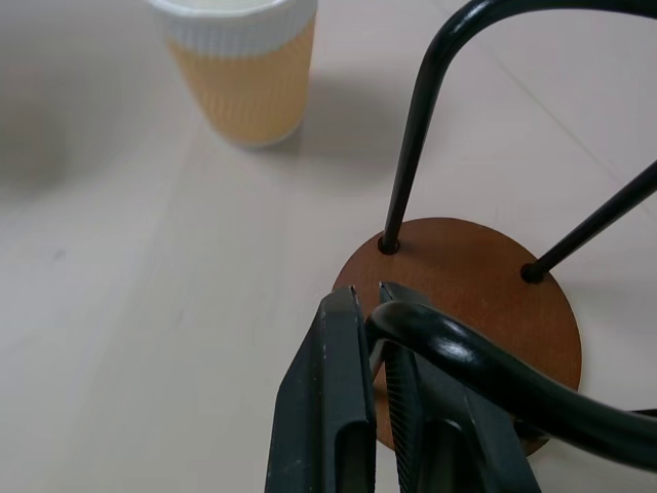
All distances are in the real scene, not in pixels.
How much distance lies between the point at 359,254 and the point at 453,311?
0.051 m

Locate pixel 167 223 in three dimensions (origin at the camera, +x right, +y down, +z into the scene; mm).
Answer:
(-74, -11, 194)

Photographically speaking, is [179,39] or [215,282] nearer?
[179,39]

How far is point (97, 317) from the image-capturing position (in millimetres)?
175

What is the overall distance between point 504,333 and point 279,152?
5.35 inches

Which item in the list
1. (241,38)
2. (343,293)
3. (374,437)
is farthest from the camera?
(241,38)

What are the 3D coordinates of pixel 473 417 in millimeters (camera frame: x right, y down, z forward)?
(23, 26, 62)

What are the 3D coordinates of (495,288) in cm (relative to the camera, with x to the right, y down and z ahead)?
(6.9, 1.6, 16.2)

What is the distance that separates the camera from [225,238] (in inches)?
7.58

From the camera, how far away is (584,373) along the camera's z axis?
17.7cm

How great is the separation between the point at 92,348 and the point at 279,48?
0.477 feet

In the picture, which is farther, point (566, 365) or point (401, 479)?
point (566, 365)

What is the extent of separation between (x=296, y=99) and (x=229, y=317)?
106mm

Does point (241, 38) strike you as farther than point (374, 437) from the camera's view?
Yes

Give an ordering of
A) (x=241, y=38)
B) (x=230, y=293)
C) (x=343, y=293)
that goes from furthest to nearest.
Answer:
(x=230, y=293), (x=241, y=38), (x=343, y=293)

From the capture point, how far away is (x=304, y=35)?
15.7 cm

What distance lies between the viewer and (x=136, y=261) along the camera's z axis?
18.6cm

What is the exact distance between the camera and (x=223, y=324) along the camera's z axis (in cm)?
17.8

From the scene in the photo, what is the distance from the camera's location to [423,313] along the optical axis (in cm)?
6.4

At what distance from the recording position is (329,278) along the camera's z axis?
0.614 feet

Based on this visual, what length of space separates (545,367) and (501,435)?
111 millimetres

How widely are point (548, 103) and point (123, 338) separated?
0.253 meters

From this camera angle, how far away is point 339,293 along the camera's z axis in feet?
0.293
